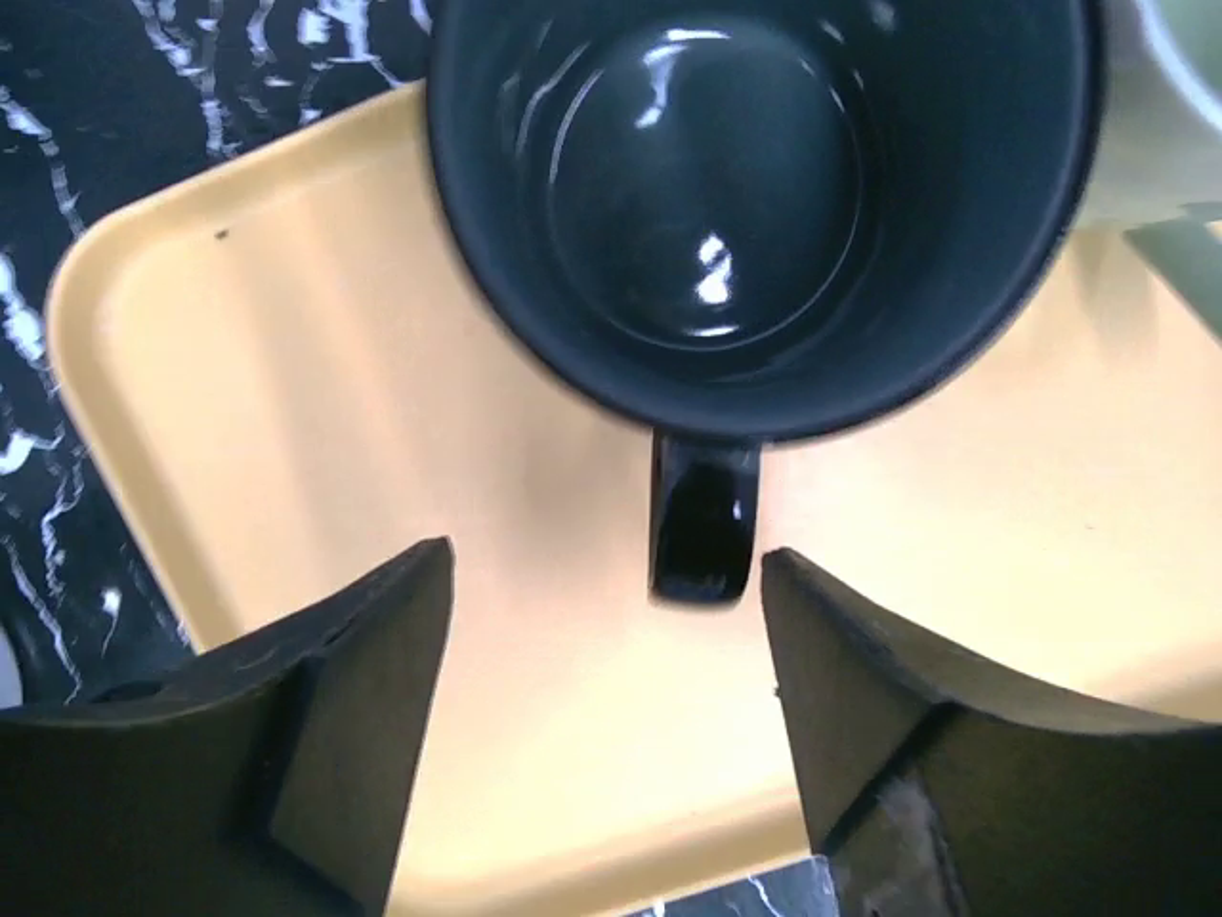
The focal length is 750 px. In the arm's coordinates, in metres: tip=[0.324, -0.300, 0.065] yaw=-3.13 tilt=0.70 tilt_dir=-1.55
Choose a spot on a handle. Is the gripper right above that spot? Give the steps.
Handle: at (707, 482)
Spot straight below the gripper: (608, 508)
Gap right in the picture ≈ 0.016 m
Gap up in the picture ≈ 0.022 m
Picture right, in the arm's axes = (cos(yaw), sin(yaw)) = (cos(-3.13), sin(-3.13)) = (-1.000, -0.012)
Picture up, in the arm's axes = (-sin(yaw), cos(yaw)) = (0.012, -1.000)
Move = gap right × picture right + gap up × picture up = 0.016 × (-1.000, -0.012) + 0.022 × (0.012, -1.000) = (-0.016, -0.022) m
Goal = tip + move = (0.324, -0.300) + (-0.016, -0.022) = (0.308, -0.322) m
Length of the move = √((-0.016)² + (-0.022)²) = 0.027 m
Lined up (within 0.02 m)? 0.027 ≥ 0.02, so no
